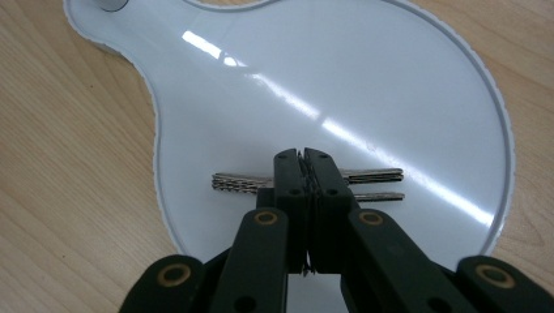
### How far are the point at <96, 257> and the keys at <366, 175> from each other? Give it in centimetres. Answer in JSON.
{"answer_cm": 15.8}

### I'd like to know which is nearer the camera: the point at <54, 236> or the keys at <366, 175>. Answer in JSON.
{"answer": "keys at <366, 175>"}

### Which is closest to the camera between the point at <519, 137> and the point at <88, 300>? Answer in JSON.
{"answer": "point at <519, 137>"}

### How far does the point at <480, 228> lie from the point of view of this shot? Give it in centimetres. Answer in JSON.
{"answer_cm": 12.7}

### please estimate depth for the point at <294, 30>
Give it in centimetres. Answer in JSON.
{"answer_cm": 14.4}

### Find the depth of the point at <96, 257>. Give it in centimetres. Answer in JSON.
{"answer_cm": 16.3}

### Judge whether the point at <499, 164> lies more than 6 centimetres away from the camera. Answer in JSON.
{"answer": true}

